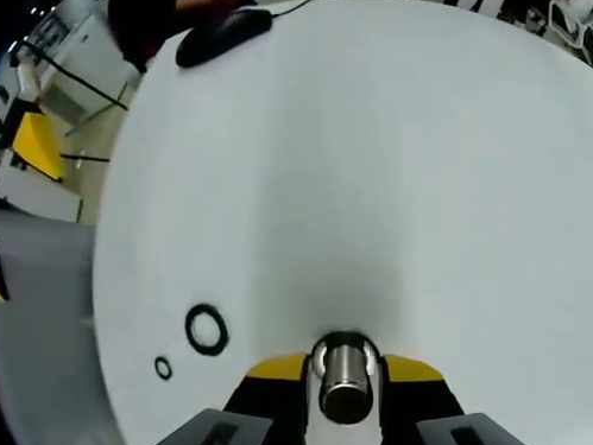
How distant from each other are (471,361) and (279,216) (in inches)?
5.98

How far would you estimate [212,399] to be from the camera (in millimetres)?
135

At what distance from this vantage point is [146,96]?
0.224m

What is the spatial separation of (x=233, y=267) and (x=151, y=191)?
0.102 metres

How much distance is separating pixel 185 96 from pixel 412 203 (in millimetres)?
218

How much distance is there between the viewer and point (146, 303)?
0.530 feet

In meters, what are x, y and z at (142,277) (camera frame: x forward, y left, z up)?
(0.167, 0.122, -0.038)

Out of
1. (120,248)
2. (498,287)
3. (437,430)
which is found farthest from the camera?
(120,248)

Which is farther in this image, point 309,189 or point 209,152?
point 209,152

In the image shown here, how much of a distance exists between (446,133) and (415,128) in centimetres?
2.3

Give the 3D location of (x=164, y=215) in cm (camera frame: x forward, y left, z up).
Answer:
(17.4, 10.1, 0.8)

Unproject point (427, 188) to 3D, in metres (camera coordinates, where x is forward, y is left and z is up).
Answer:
(0.142, -0.080, 0.023)

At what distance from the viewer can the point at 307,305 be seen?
0.139 meters

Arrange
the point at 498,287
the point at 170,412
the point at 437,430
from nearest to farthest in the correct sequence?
the point at 437,430 < the point at 498,287 < the point at 170,412

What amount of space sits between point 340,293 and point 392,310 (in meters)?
0.032

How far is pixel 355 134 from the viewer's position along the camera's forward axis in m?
0.159

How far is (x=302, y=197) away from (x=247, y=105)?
9.4cm

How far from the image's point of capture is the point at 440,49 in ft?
0.554

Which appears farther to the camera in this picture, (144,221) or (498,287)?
(144,221)

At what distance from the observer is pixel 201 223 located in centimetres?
16.5

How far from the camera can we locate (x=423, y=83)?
16.1 centimetres

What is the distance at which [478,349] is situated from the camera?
0.111m

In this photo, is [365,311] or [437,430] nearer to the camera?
[437,430]
